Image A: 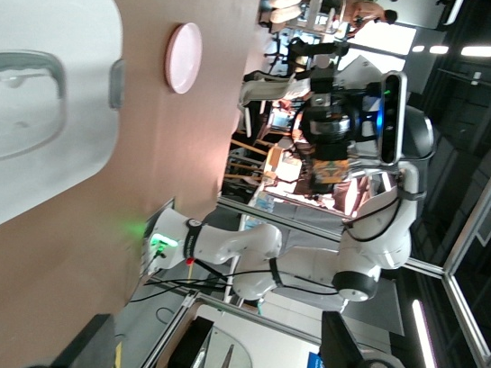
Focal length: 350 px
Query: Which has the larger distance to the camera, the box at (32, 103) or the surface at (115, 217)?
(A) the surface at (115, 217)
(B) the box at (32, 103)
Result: (A)
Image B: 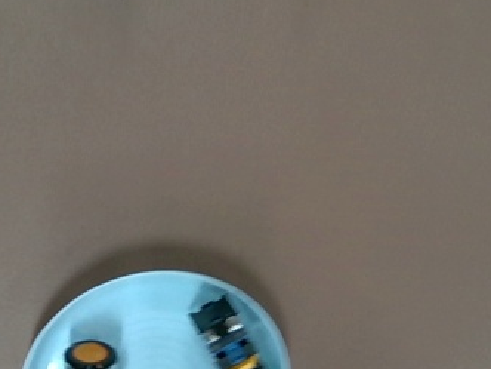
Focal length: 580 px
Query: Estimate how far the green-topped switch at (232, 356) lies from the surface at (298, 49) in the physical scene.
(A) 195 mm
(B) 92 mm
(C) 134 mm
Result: (A)
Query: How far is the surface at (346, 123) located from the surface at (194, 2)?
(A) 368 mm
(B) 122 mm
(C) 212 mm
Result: (B)
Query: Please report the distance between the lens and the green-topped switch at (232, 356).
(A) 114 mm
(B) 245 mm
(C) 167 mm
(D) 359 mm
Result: (D)
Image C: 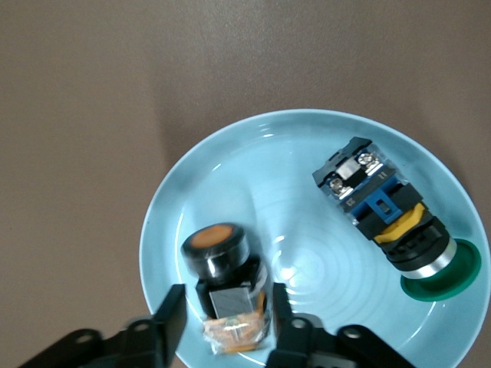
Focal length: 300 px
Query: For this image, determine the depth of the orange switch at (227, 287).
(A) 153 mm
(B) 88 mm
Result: (A)
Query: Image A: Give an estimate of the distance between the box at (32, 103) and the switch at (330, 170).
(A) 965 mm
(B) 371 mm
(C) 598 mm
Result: (B)
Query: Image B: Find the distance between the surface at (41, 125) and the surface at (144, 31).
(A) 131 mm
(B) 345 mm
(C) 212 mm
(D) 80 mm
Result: (D)
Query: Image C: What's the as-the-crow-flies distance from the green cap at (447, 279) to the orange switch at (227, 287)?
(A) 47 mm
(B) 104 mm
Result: (B)
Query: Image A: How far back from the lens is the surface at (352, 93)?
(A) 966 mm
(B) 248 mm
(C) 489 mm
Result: (C)
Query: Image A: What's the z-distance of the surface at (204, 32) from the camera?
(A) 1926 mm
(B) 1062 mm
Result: (B)
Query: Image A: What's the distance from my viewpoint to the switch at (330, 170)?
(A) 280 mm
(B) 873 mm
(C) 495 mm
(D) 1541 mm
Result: (C)
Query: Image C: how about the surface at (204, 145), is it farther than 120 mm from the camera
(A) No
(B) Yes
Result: (B)
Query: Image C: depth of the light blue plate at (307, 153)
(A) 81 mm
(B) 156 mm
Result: (B)
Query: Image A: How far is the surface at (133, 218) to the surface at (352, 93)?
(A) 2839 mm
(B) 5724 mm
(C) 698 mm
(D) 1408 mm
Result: (C)
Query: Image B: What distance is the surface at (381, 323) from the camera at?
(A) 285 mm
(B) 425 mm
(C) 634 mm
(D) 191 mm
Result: (B)
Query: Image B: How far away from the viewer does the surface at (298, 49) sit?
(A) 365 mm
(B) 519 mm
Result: (A)
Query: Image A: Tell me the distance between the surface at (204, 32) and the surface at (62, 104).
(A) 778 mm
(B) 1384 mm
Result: (A)
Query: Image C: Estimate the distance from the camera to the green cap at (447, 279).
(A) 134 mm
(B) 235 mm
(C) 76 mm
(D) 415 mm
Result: (A)
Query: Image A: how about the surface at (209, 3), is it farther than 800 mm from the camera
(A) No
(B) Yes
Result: (B)
